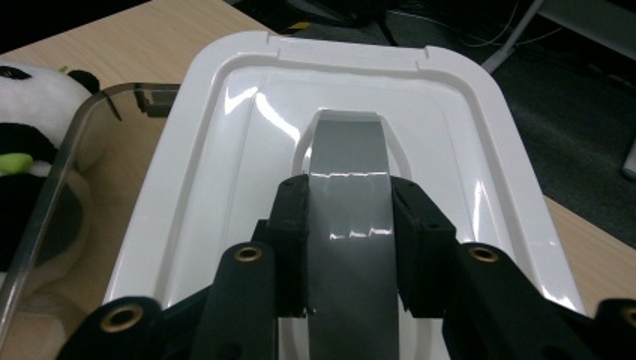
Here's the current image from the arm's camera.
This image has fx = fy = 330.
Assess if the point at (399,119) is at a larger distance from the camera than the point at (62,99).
No
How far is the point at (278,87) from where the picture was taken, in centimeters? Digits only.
17.9
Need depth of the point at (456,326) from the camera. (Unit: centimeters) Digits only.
7.3
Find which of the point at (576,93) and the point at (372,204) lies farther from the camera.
point at (576,93)
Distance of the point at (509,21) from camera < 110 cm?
No
